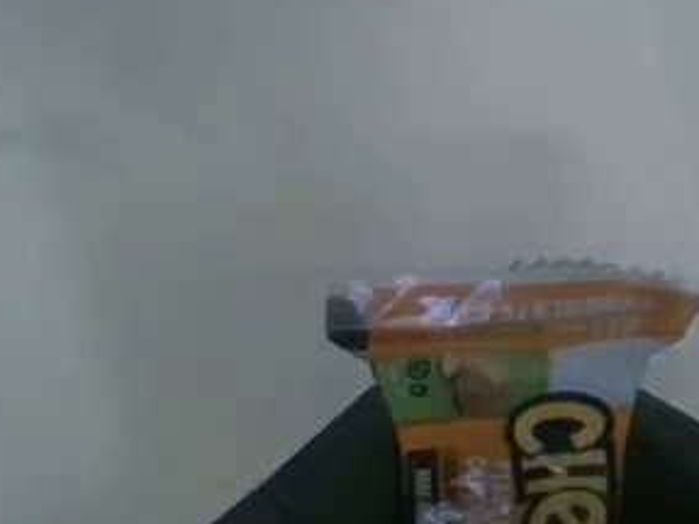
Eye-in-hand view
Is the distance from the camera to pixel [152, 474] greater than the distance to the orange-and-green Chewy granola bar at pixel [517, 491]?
Yes.

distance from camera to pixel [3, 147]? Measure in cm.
13

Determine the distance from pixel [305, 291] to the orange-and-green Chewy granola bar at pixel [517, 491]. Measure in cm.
5

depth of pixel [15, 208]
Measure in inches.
5

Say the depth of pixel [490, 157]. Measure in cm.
12

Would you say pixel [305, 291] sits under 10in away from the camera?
Yes.

